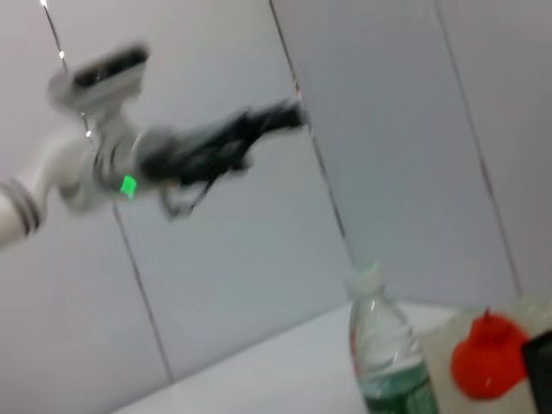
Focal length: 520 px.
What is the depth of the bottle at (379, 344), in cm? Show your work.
Real size ~ 5.4 cm
Edges: (351, 353), (413, 335)
Apparent size = sqrt((413 - 351)**2 + (353 - 335)**2) = 65 px
Depth = focal length * real size / apparent size = 520 * 5.4 / 65 = 43.2 cm
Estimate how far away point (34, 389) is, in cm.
85.9
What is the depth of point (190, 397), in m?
0.83
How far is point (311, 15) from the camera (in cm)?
95.4
